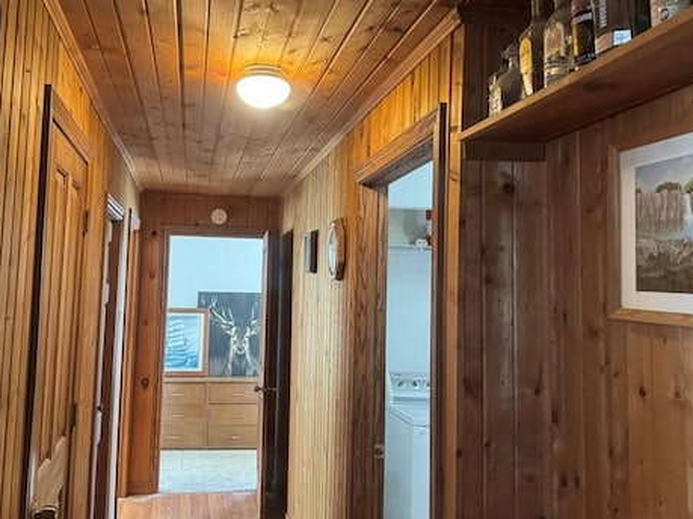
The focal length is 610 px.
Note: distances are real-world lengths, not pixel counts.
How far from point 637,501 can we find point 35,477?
1.59 meters

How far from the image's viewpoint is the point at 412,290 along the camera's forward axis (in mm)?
4072

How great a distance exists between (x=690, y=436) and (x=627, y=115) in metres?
0.65

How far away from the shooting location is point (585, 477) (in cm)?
150

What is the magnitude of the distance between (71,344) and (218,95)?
1156 mm

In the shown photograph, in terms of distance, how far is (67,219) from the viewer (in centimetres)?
211

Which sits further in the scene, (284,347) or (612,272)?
(284,347)

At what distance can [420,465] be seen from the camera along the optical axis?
3.24 metres

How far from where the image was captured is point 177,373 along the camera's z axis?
655cm

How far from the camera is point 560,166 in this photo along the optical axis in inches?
62.4

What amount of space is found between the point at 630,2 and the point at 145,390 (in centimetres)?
460

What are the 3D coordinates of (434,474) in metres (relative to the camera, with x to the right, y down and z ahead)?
(0.23, 0.58, 1.74)

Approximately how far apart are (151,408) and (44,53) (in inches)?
150

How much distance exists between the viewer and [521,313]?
64.7 inches

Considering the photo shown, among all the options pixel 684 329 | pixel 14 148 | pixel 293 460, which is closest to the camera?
pixel 684 329

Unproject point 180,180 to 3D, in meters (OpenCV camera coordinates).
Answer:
(-1.24, -0.59, 4.49)

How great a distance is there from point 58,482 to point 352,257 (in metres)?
1.47

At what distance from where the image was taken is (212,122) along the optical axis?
288 centimetres

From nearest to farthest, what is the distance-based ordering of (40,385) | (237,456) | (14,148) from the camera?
(14,148) → (40,385) → (237,456)

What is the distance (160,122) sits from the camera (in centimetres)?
291

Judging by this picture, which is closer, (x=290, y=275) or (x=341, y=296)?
(x=341, y=296)

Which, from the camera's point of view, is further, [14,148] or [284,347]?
[284,347]

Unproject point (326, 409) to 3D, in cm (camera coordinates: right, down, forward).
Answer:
(-11, 77, 321)
